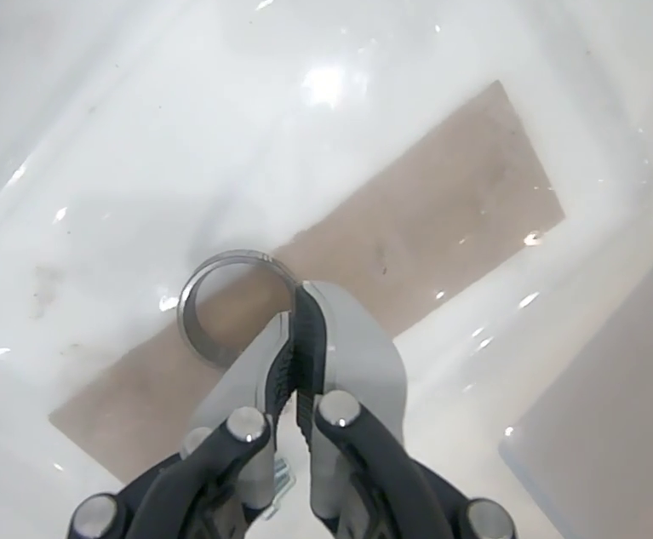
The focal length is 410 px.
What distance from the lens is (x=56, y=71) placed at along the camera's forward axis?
0.125 metres

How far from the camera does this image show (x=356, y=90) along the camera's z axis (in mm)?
146

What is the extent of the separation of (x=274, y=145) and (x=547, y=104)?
99 mm

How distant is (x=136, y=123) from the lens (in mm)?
134

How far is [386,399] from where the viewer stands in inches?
3.87

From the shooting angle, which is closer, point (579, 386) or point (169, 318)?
point (169, 318)

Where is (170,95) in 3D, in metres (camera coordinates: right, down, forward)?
(-0.050, -0.058, 0.135)

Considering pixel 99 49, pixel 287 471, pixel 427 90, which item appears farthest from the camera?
pixel 287 471

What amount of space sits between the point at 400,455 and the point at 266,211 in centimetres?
9.9

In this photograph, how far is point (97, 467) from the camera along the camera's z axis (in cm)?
16.6

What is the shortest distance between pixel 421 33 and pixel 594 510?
18.0 cm

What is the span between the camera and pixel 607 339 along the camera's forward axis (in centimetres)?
18.5

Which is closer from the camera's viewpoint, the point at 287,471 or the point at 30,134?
the point at 30,134

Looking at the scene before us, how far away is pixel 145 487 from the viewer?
0.072 metres

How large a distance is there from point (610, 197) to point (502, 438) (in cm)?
11.6

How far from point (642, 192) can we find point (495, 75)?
80 millimetres

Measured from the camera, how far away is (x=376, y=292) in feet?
0.546

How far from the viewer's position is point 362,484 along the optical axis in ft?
0.250

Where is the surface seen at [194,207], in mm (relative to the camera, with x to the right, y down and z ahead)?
(-46, -22, 145)

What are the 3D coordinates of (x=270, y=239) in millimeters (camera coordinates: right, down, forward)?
(-19, -11, 153)

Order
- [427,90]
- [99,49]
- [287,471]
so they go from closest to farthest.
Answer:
1. [99,49]
2. [427,90]
3. [287,471]

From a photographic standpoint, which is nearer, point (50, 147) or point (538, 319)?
point (50, 147)

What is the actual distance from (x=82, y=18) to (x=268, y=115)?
0.215ft
